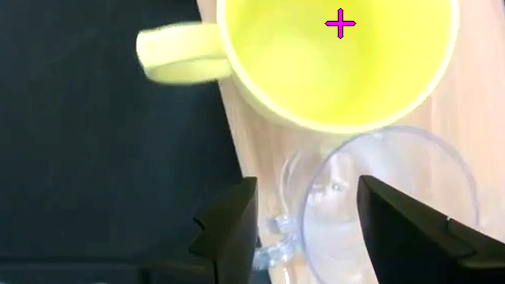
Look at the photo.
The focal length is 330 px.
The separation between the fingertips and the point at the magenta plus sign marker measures 11.6 cm.
